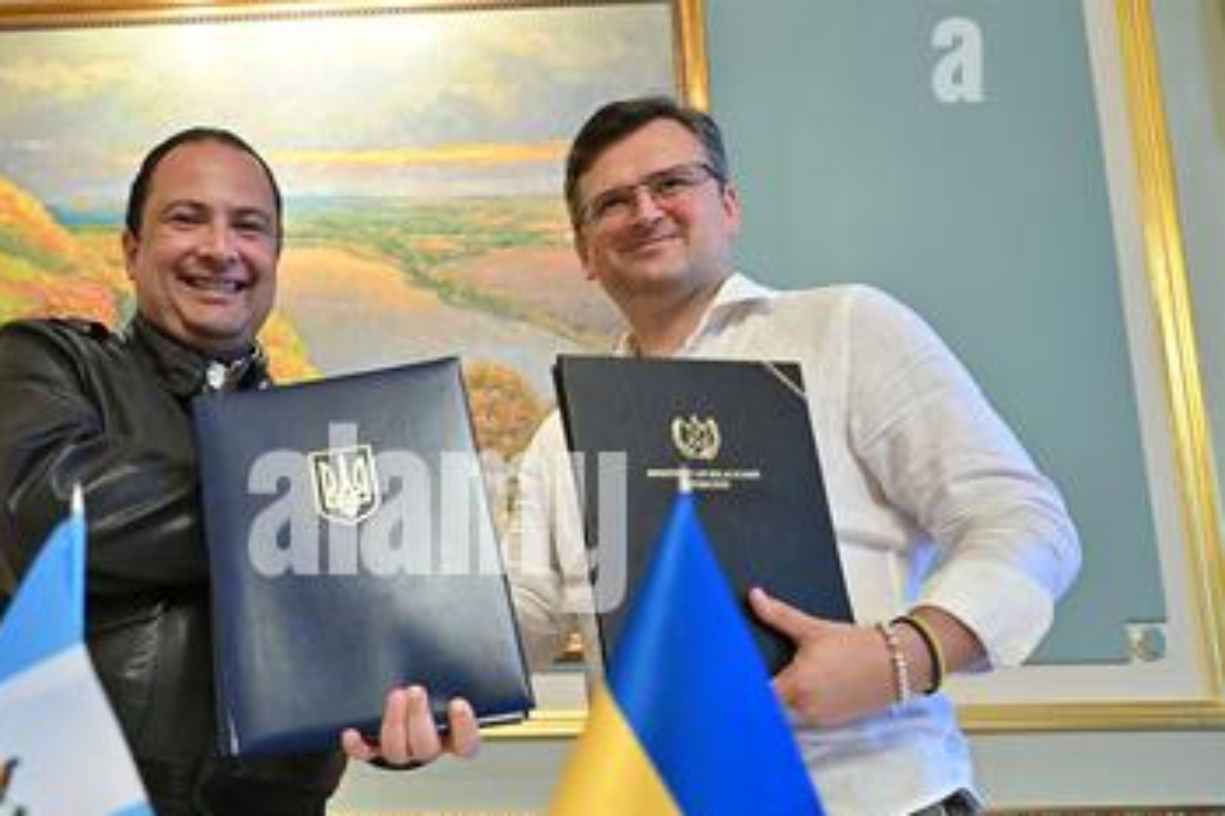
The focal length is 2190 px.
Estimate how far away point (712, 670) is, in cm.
138.3
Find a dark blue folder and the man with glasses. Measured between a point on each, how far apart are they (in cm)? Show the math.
Dark blue folder: at (351, 558), depth ≈ 184.0 cm
Man with glasses: at (890, 520), depth ≈ 200.4 cm
Gap across the image ≈ 48.8 cm
Depth gap = 200.4 - 184.0 = 16.4 cm
Straight-line distance = √(gap across the image² + depth gap²) = √(48.8² + 16.4²) = 51.5 cm
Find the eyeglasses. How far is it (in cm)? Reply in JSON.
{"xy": [652, 187], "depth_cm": 210.3}
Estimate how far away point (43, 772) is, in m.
1.361
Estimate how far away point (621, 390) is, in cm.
182.8
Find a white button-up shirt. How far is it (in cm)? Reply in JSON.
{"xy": [887, 520], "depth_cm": 200.2}
